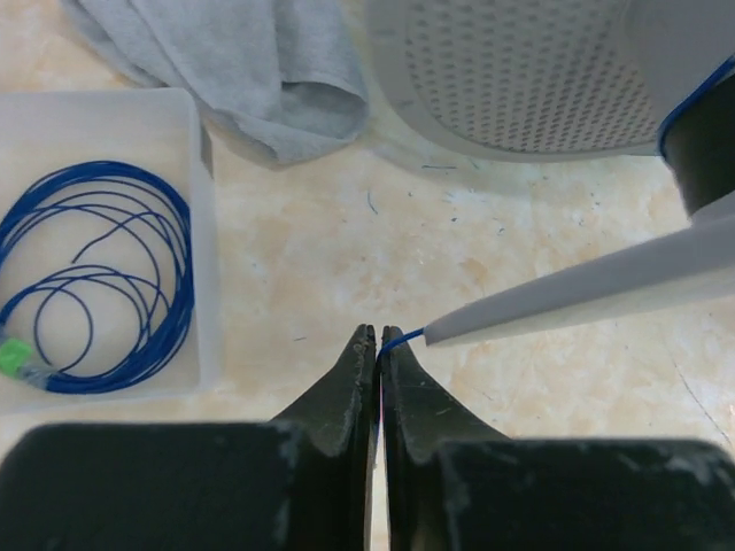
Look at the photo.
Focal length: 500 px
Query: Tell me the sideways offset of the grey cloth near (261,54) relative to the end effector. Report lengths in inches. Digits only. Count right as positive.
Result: -3.0
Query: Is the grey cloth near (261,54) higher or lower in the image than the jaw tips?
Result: higher
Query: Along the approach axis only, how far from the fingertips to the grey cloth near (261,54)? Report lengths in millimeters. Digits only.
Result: 231
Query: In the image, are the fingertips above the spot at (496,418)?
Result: yes
